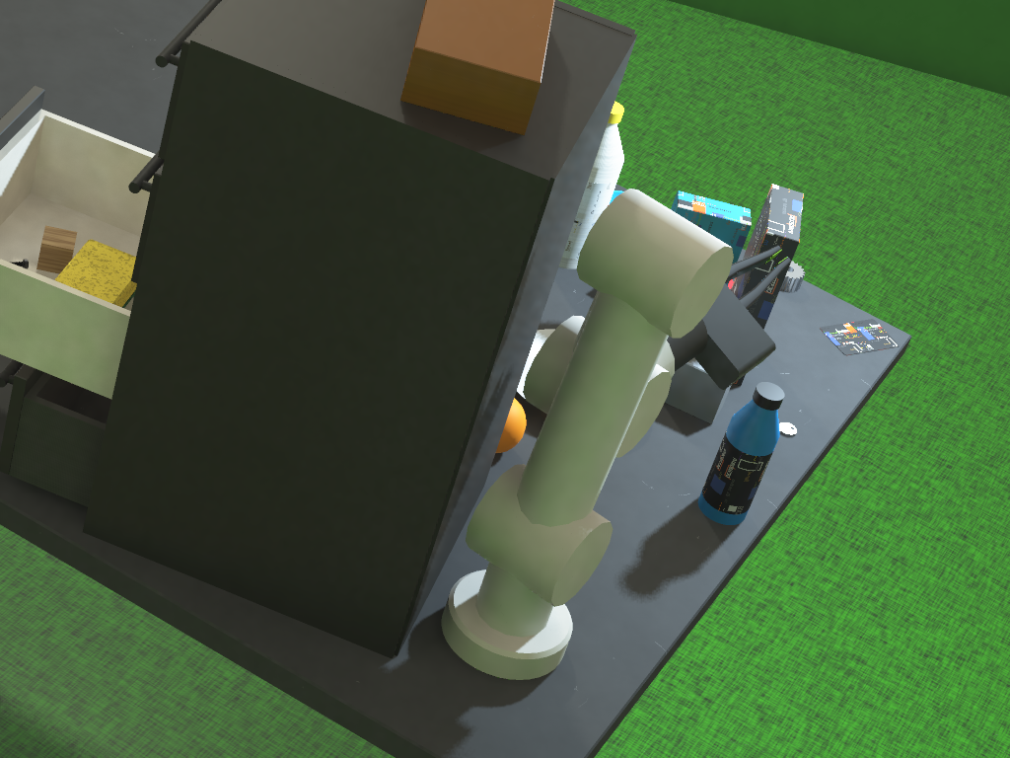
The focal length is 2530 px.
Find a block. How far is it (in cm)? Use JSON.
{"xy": [695, 392], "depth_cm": 276.0}
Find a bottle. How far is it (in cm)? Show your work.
Location: (743, 457)
Opposite edges: (721, 443), (768, 462)
Span in pixels = √((768 - 721)² + (462 - 443)²) = 51 px
True span ≈ 5.2 cm
Depth = focal length · true span / span in pixels = 2530 · 5.2 / 51 = 258.0 cm
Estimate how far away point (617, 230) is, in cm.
215.9
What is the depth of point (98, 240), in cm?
248.8
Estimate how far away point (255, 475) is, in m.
2.28
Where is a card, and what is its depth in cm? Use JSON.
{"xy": [859, 337], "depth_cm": 299.2}
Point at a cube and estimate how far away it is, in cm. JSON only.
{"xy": [56, 249], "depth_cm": 241.1}
